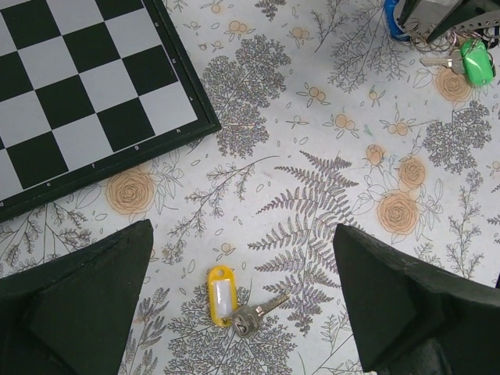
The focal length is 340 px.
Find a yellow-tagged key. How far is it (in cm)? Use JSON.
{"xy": [223, 296], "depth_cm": 27.3}
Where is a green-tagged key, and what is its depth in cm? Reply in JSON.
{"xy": [480, 73], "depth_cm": 32.6}
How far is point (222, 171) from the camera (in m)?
0.292
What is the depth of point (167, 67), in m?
0.277
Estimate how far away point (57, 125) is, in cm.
26.0
